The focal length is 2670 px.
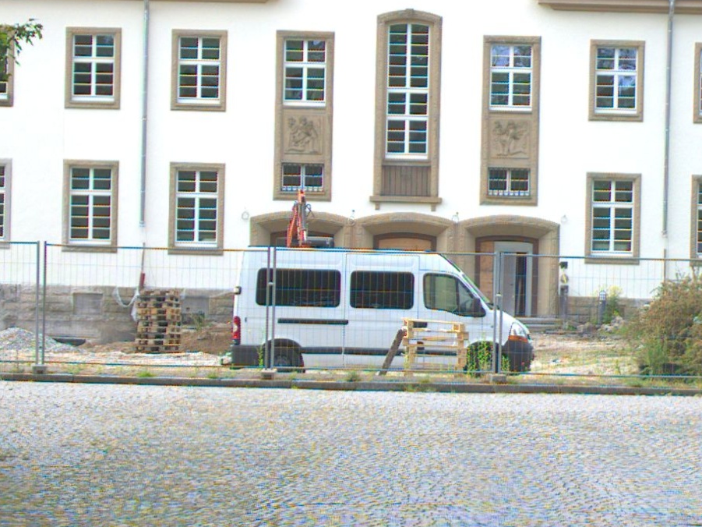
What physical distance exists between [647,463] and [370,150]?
173 ft

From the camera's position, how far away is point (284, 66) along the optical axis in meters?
75.3

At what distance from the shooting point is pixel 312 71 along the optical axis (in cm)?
7544

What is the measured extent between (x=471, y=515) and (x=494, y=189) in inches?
2289

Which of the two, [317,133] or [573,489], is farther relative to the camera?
[317,133]

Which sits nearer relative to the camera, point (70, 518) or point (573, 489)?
point (70, 518)

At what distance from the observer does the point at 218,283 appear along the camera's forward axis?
75.4 meters

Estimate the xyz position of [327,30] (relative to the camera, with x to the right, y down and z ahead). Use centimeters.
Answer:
(-65, -652, 7534)

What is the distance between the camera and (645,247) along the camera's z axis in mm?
75102

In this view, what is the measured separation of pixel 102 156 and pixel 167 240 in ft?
9.76

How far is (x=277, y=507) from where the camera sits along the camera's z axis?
59.7 ft

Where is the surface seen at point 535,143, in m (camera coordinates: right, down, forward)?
(5.20, -3.34, 75.10)

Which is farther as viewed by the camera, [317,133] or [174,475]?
[317,133]

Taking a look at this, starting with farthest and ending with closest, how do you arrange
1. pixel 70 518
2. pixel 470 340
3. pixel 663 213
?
pixel 663 213 > pixel 470 340 > pixel 70 518

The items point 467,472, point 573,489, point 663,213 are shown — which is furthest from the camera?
point 663,213

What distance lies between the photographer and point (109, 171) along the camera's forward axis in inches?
2975

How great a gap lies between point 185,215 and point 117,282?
8.78 feet

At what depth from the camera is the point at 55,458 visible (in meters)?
22.7

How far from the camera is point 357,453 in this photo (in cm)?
2365

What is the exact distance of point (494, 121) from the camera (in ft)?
247

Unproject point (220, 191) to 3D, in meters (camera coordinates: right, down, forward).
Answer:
(-3.68, -2.02, 75.51)

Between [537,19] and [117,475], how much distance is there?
55.1 meters

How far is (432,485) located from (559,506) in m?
1.68
